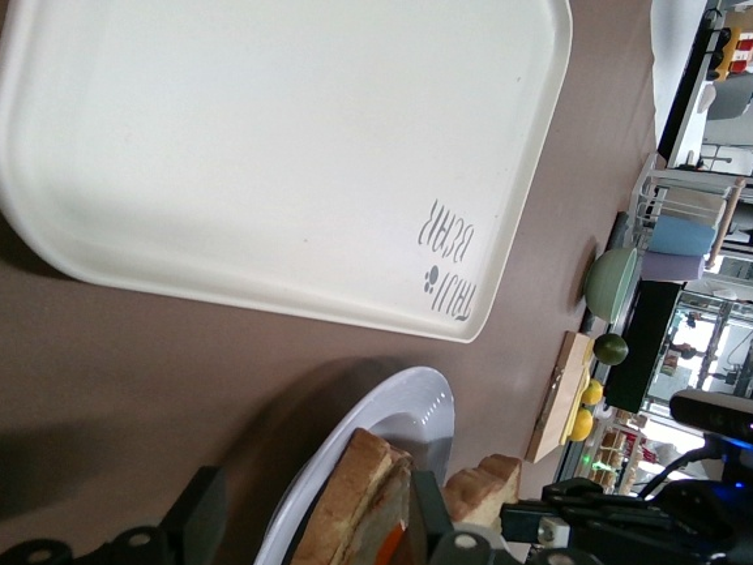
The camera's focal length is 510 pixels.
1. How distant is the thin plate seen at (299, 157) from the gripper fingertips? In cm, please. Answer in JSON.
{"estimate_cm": 13.4}
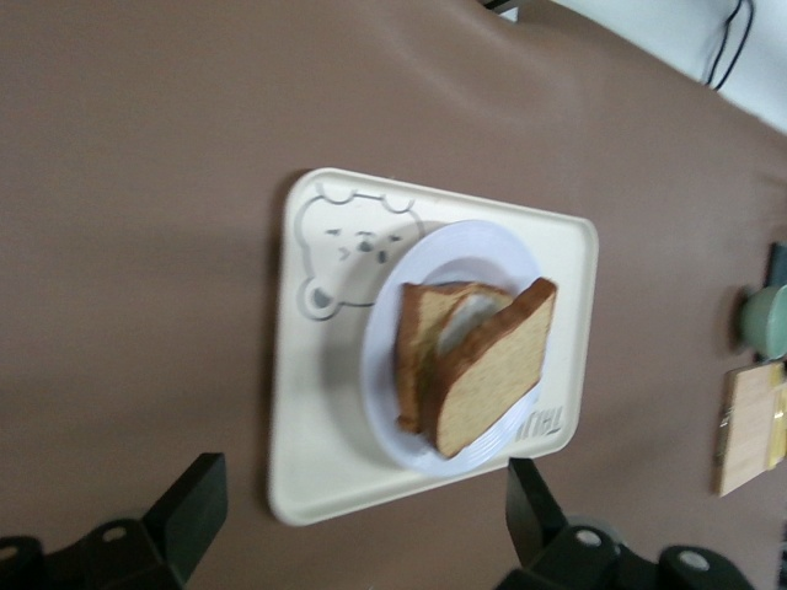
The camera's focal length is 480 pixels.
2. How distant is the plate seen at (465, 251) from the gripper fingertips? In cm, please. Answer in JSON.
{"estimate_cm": 26.5}
